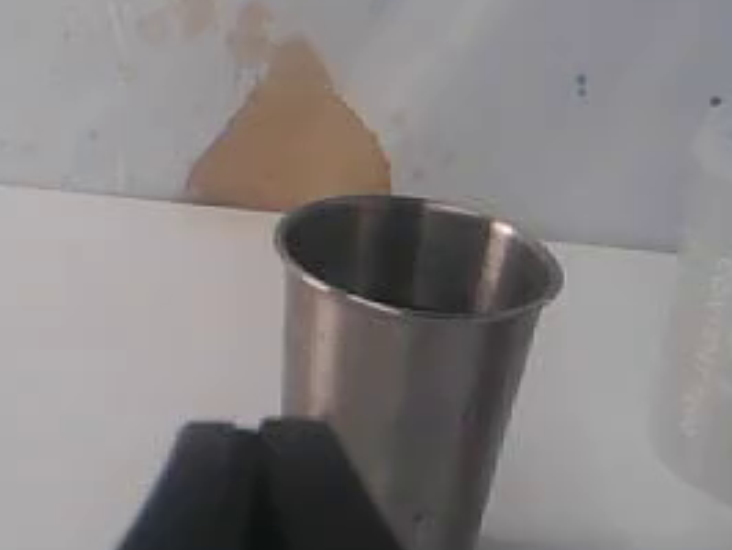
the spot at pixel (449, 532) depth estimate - 0.457 m
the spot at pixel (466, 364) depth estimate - 0.418 m
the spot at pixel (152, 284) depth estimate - 0.658 m
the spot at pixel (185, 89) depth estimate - 0.731 m
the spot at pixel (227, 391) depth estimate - 0.576 m
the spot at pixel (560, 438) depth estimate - 0.581 m
